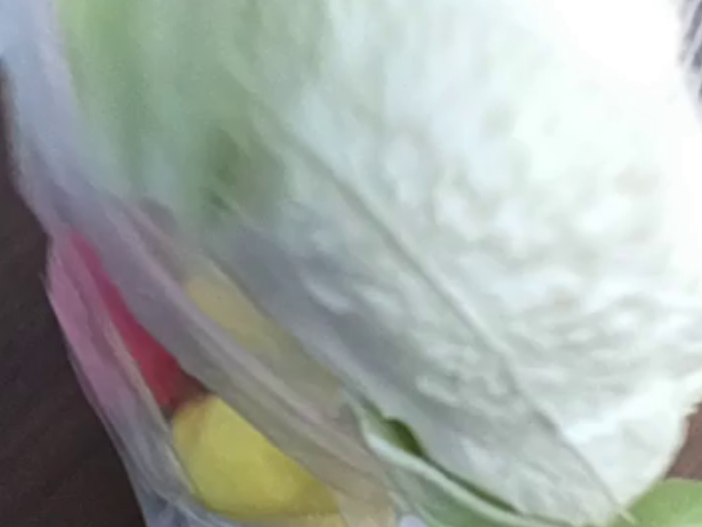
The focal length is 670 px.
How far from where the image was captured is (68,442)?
1.030 ft

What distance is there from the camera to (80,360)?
1.050ft

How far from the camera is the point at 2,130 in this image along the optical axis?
0.419m

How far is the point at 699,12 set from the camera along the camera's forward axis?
12.19 inches

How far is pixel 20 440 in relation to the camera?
1.055ft

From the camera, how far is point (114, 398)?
30.1cm

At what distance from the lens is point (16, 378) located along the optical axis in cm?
33.7

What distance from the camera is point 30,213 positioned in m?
0.379
